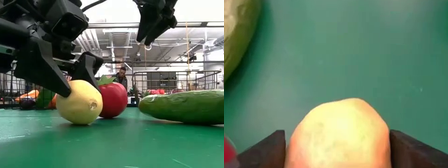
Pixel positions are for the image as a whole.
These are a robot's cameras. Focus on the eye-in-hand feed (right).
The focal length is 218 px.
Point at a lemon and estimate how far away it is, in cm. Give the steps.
Position in the image: (337, 156)
Endpoints: (286, 159), (390, 159)
Size in the image = 390 − 286 = 104 px
Physical size ≈ 4.6 cm
Depth = focal length × physical size / size in the image = 218 × 4.6 / 104 = 9.6 cm
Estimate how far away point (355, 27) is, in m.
0.186
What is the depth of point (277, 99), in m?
0.154
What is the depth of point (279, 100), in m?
0.154
